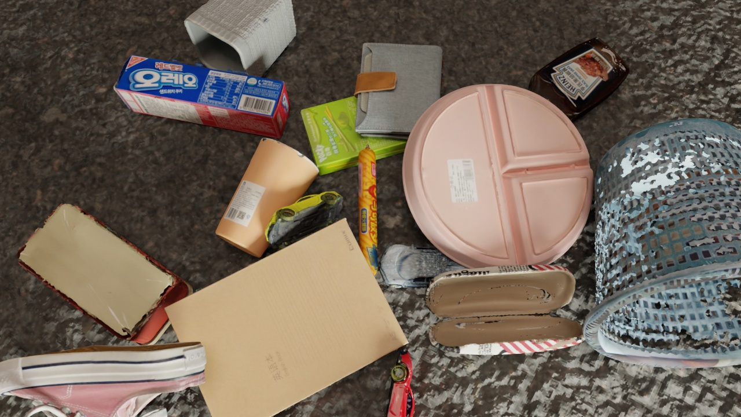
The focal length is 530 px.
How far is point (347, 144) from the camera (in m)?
0.658
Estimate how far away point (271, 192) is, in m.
0.575
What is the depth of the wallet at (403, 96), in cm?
65.3
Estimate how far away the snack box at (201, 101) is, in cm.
67.4
